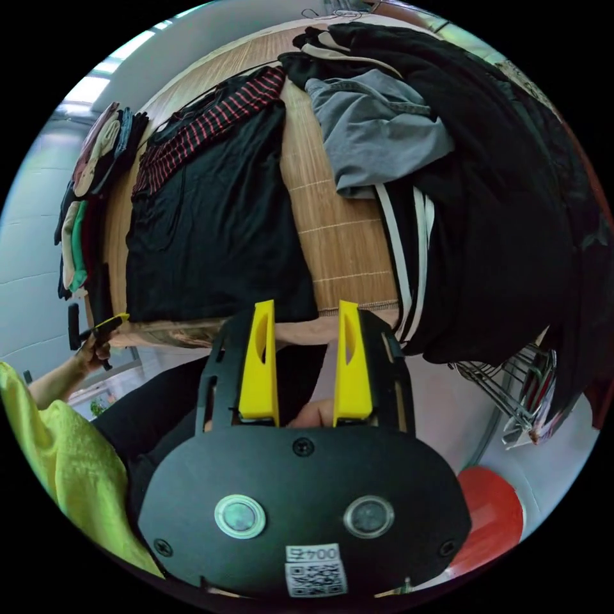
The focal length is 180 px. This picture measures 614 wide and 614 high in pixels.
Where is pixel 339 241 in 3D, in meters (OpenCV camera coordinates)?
(0.036, -0.084, 0.203)

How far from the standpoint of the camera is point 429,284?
165 millimetres

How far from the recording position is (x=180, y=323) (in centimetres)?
28.7

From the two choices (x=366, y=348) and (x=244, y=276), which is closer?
(x=366, y=348)

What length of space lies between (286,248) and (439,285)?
0.186m

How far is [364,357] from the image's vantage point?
0.255 ft

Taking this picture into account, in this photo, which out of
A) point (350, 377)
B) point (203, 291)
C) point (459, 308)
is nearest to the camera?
point (350, 377)

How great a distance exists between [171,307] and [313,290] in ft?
0.887

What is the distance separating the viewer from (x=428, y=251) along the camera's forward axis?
156 mm

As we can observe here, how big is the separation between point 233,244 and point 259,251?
0.048 metres

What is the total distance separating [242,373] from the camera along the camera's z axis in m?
0.071

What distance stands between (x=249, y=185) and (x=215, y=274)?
0.141 meters

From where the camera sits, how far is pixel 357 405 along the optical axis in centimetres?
6.1

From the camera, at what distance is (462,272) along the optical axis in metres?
0.149

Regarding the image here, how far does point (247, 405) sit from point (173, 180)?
0.451 m

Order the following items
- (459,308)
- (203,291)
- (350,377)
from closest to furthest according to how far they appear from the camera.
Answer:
(350,377) → (459,308) → (203,291)

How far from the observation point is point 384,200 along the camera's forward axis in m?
0.169

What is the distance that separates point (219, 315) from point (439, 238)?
30.5cm

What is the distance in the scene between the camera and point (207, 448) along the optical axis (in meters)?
0.041

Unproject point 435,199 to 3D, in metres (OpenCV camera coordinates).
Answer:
(0.136, -0.119, 0.139)

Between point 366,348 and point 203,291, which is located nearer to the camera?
point 366,348

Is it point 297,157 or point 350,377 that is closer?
point 350,377

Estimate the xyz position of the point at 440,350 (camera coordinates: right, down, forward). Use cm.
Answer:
(20.9, 6.2, 23.2)
